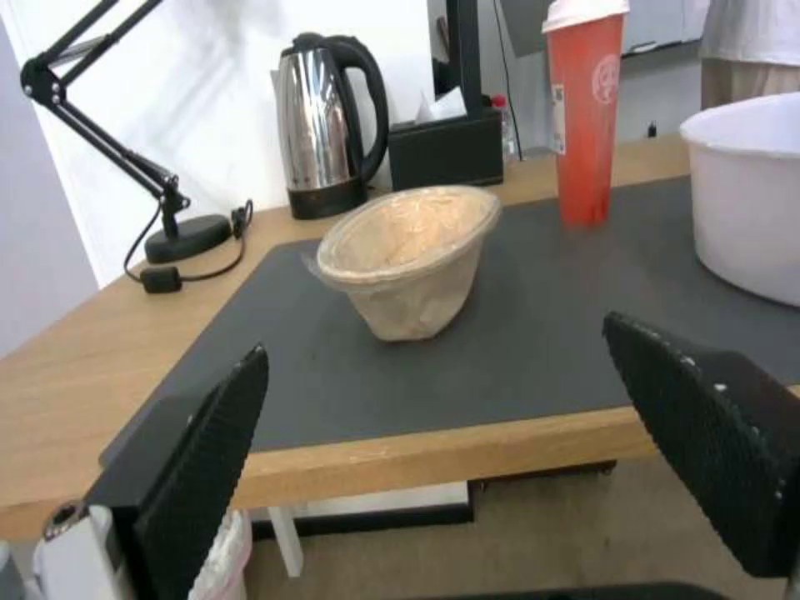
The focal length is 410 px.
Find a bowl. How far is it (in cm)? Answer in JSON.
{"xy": [417, 226], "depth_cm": 43.8}
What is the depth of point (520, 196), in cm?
65.0
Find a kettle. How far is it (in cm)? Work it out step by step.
Pixel: (329, 169)
Edges: (278, 127), (387, 122)
Size in pixels = sqrt((387 - 278)^2 + (127 - 122)^2) = 109 px
True size ≈ 19.6 cm
Depth = focal length * true size / size in pixels = 410 * 19.6 / 109 = 73.7 cm
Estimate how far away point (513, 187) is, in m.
0.705
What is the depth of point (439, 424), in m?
0.263
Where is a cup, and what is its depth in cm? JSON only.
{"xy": [582, 27], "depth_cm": 41.5}
